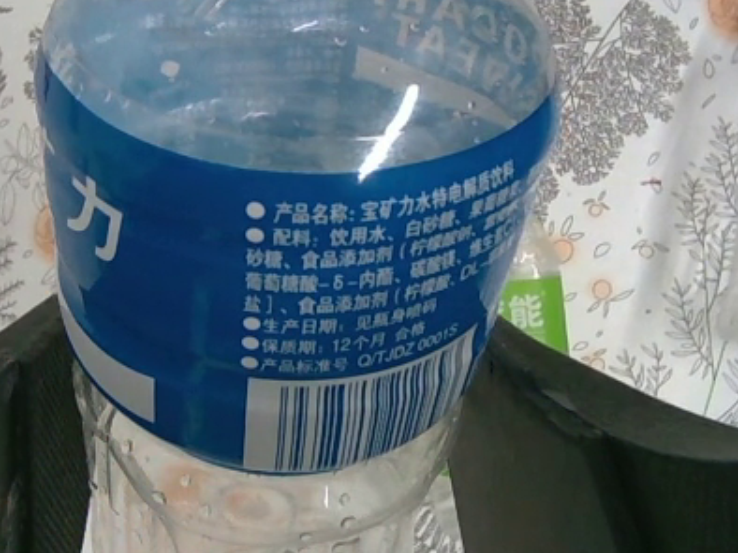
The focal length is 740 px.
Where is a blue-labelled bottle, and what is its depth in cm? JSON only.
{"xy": [296, 102], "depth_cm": 6.9}
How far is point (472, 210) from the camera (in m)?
0.07
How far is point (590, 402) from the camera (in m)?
0.08
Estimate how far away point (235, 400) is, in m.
0.08
